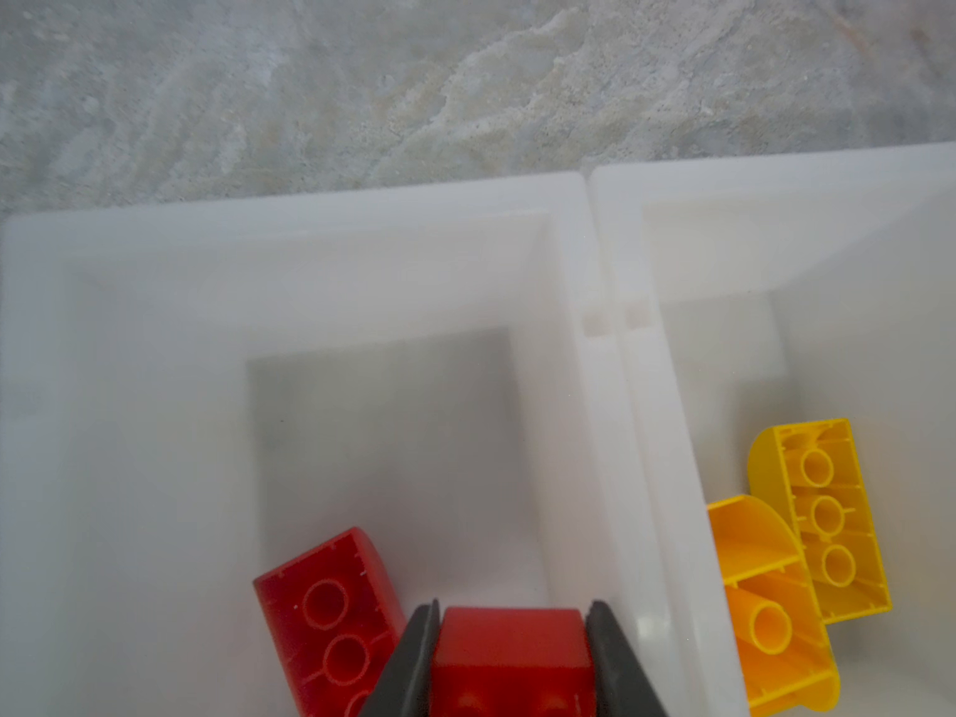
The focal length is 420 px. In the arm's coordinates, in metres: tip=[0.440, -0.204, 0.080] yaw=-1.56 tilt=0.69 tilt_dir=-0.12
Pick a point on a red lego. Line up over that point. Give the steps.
Red lego: pixel (511, 659)
Where the gripper would land: (505, 630)
Offset right in the image ≈ -0.001 m
Offset up in the image ≈ 0.000 m
Image right, in the arm's axes = (cos(yaw), sin(yaw)) = (cos(-1.56), sin(-1.56)) = (0.011, -1.000)
Image up, in the arm's axes = (-sin(yaw), cos(yaw)) = (1.000, 0.011)
Move = offset right * image right + offset up * image up = -0.001 * (0.011, -1.000) + 0.000 * (1.000, 0.011) = (0.000, 0.001) m
Goal = tip + move = (0.440, -0.204) + (0.000, 0.001) = (0.440, -0.203) m
Distance to move = sqrt(0.000^2 + 0.001^2) = 0.001 m
Lined up before the move (within 0.02 m)? 0.001 < 0.02, so yes
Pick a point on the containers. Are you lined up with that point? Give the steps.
Containers: pixel (281, 248)
Where the gripper would land: (505, 630)
Offset right in the image ≈ -0.050 m
Offset up in the image ≈ 0.077 m
Image right, in the arm's axes = (cos(yaw), sin(yaw)) = (cos(-1.56), sin(-1.56)) = (0.011, -1.000)
Image up, in the arm's axes = (-sin(yaw), cos(yaw)) = (1.000, 0.011)
Move = offset right * image right + offset up * image up = -0.050 * (0.011, -1.000) + 0.077 * (1.000, 0.011) = (0.076, 0.051) m
Goal = tip + move = (0.440, -0.204) + (0.076, 0.051) = (0.516, -0.153) m
Distance to move = sqrt(0.076^2 + 0.051^2) = 0.092 m
Lined up (within 0.02 m)? 0.092 >= 0.02, so no
